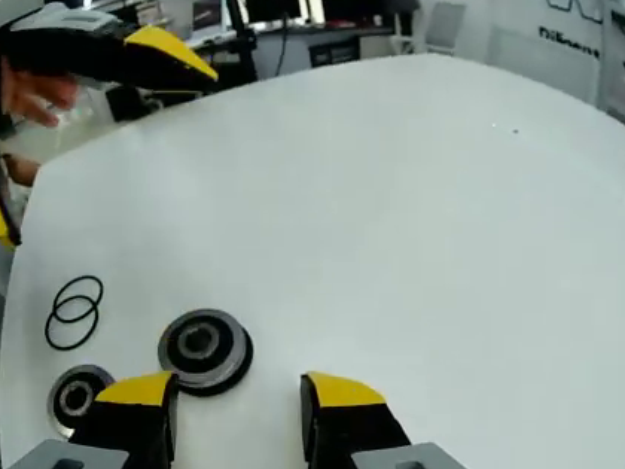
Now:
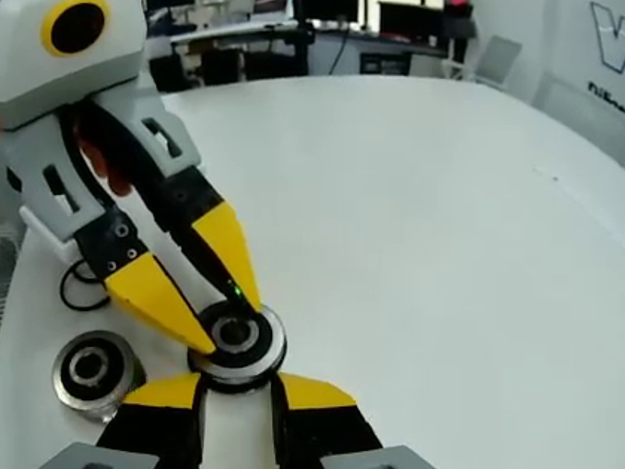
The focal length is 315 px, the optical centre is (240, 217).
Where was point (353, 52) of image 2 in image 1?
[301, 48]
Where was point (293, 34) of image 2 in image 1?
[235, 44]
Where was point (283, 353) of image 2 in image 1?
[250, 355]
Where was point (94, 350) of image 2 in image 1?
[79, 384]
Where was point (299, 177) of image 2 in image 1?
[255, 182]
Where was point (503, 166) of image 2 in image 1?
[462, 127]
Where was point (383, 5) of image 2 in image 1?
out of view
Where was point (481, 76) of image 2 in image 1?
[431, 45]
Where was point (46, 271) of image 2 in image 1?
[32, 317]
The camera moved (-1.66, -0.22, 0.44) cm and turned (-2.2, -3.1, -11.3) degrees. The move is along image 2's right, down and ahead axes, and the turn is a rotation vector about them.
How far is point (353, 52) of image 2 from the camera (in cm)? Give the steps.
In image 1: (301, 48)
Lens distortion: too large to triangulate
Depth by eye ≈ 162.1 cm
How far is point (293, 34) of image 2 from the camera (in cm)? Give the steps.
In image 1: (235, 44)
Lens distortion: too large to triangulate
Depth by eye ≈ 62.1 cm
